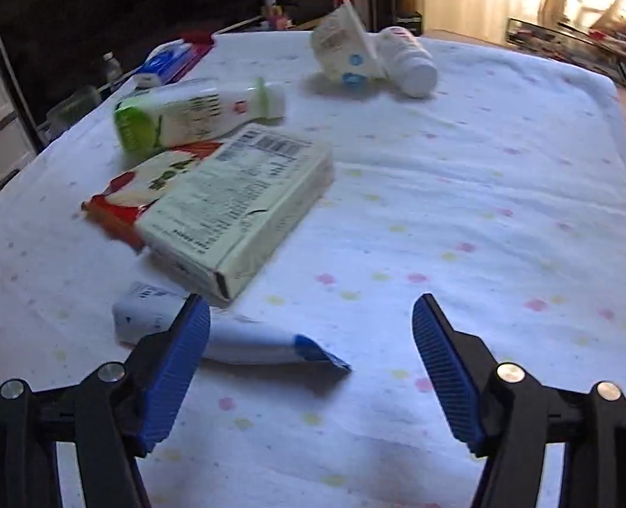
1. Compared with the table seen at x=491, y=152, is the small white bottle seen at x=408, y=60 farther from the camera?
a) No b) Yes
b) Yes
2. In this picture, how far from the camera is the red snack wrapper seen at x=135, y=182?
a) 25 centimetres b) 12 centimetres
a) 25 centimetres
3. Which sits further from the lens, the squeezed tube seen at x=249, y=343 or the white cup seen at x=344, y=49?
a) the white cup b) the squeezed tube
a) the white cup
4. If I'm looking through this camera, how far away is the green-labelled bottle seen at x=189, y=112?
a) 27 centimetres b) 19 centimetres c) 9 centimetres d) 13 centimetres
a) 27 centimetres
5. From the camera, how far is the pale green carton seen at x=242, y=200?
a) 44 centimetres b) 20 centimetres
b) 20 centimetres
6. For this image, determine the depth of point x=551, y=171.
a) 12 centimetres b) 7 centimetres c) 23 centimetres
c) 23 centimetres
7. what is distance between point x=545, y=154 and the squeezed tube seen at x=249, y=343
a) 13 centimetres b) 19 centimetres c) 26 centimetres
c) 26 centimetres
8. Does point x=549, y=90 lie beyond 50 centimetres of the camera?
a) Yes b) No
b) No
